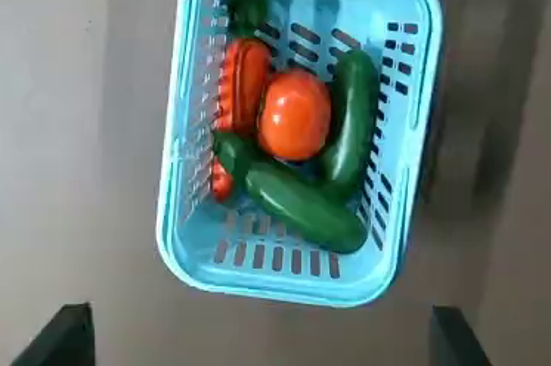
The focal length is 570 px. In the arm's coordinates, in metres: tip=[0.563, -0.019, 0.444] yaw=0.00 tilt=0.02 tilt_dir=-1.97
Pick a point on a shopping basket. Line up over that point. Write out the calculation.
Shopping basket: at (299, 279)
Going straight down, the gripper lands at: (292, 117)
Error right in the image ≈ 0.005 m
Error up in the image ≈ -0.126 m
Image right, in the arm's axes = (cos(yaw), sin(yaw)) = (cos(0.00), sin(0.00)) = (1.000, 0.000)
Image up, in the arm's axes = (-sin(yaw), cos(yaw)) = (0.000, 1.000)
Move = error right × image right + error up × image up = 0.005 × (1.000, 0.000) + (-0.126) × (0.000, 1.000) = (0.005, -0.126) m
Target = tip + move = (0.563, -0.019) + (0.005, -0.126) = (0.568, -0.145) m
Distance to move = √(0.005² + (-0.126)²) = 0.126 m
Lined up to begin with (within 0.02 m)? 0.126 ≥ 0.02, so no
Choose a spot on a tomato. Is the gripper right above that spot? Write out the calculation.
Tomato: at (296, 117)
Going straight down, the gripper lands at: (292, 117)
Error right in the image ≈ 0.003 m
Error up in the image ≈ 0.000 m
Image right, in the arm's axes = (cos(yaw), sin(yaw)) = (cos(0.00), sin(0.00)) = (1.000, 0.000)
Image up, in the arm's axes = (-sin(yaw), cos(yaw)) = (0.000, 1.000)
Move = error right × image right + error up × image up = 0.003 × (1.000, 0.000) + 0.000 × (0.000, 1.000) = (0.003, 0.000) m
Target = tip + move = (0.563, -0.019) + (0.003, 0.000) = (0.566, -0.019) m
Distance to move = √(0.003² + 0.000²) = 0.003 m
Lined up (within 0.02 m)? 0.003 < 0.02, so yes
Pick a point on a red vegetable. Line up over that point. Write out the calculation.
Red vegetable: at (240, 89)
Going straight down, the gripper lands at: (292, 117)
Error right in the image ≈ -0.050 m
Error up in the image ≈ 0.023 m
Image right, in the arm's axes = (cos(yaw), sin(yaw)) = (cos(0.00), sin(0.00)) = (1.000, 0.000)
Image up, in the arm's axes = (-sin(yaw), cos(yaw)) = (0.000, 1.000)
Move = error right × image right + error up × image up = -0.050 × (1.000, 0.000) + 0.023 × (0.000, 1.000) = (-0.050, 0.023) m
Target = tip + move = (0.563, -0.019) + (-0.050, 0.023) = (0.513, 0.004) m
Distance to move = √((-0.050)² + 0.023²) = 0.055 m
Lined up to begin with (within 0.02 m)? 0.055 ≥ 0.02, so no
